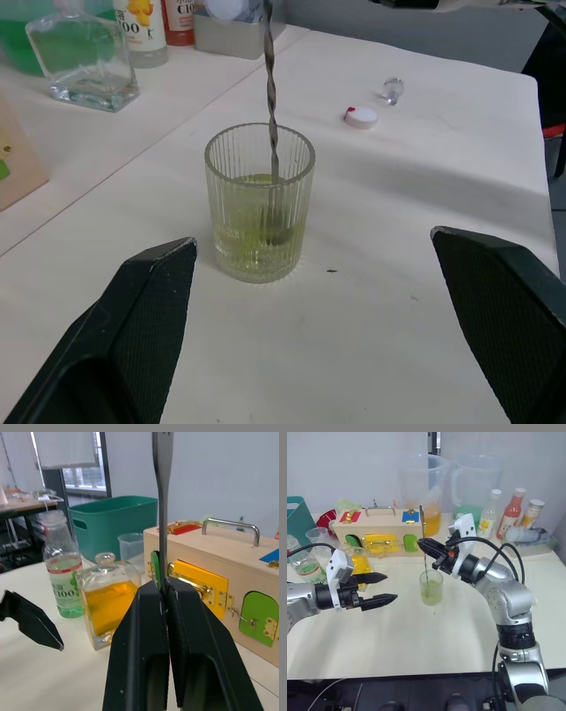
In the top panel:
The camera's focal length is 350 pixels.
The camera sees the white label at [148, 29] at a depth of 46.5 cm.
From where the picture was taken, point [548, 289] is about 6.3 cm away.
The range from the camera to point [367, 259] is 27.6 cm.
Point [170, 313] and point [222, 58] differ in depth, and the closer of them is point [170, 313].
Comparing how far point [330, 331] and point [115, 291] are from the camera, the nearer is point [115, 291].
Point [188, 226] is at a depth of 29.1 cm.
